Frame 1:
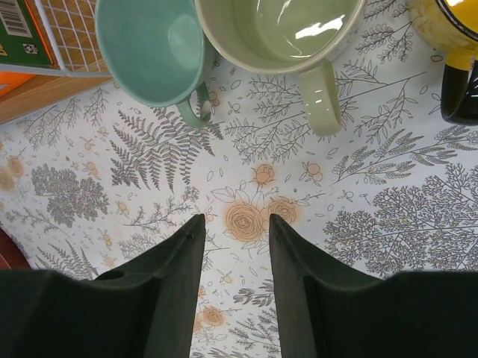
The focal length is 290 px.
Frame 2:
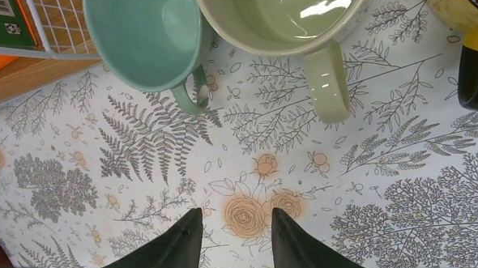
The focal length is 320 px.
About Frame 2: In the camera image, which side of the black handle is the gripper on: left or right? left
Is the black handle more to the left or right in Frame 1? right
